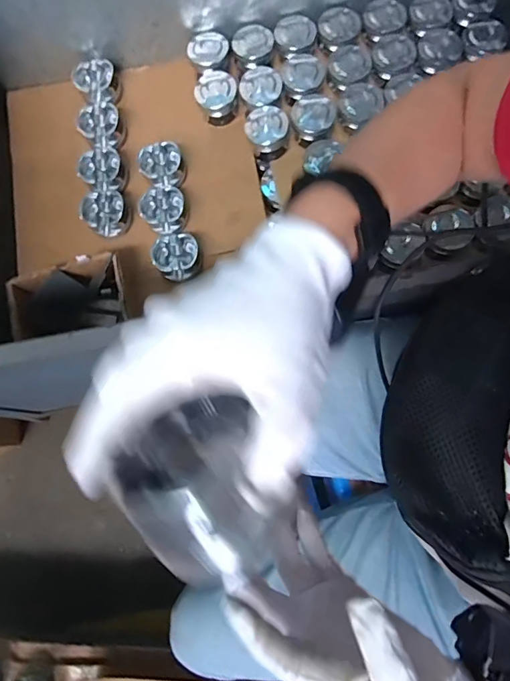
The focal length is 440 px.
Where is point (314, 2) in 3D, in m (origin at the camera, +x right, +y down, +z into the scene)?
(0.118, -0.668, 0.863)

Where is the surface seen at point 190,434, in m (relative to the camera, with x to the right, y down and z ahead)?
(-0.034, 0.049, 0.227)

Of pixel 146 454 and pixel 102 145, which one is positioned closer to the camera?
pixel 146 454

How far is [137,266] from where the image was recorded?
85.4 centimetres

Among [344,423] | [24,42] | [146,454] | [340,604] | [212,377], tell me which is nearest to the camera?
[212,377]

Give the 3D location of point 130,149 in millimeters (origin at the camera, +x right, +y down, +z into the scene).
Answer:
(-252, -384, 880)

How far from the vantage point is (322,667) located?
0.782 feet

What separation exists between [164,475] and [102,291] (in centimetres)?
67.6

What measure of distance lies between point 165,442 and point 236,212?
0.70 metres

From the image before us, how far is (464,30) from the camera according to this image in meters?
0.87

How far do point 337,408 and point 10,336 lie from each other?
551mm

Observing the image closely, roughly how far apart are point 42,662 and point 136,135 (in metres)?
1.01

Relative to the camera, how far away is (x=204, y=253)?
84.3cm

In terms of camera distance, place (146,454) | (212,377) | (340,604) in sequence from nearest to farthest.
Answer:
(212,377) < (146,454) < (340,604)

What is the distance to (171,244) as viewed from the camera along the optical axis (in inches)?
31.85

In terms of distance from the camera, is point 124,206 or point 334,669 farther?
point 124,206

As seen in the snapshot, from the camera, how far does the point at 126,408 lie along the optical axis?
19.5 cm

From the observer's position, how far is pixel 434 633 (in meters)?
0.41

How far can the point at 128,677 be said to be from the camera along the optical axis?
0.72 m

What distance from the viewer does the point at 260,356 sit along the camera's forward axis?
191mm

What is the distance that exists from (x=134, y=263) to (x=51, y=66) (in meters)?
0.45

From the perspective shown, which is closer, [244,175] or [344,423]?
[344,423]

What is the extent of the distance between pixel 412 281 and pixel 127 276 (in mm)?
614
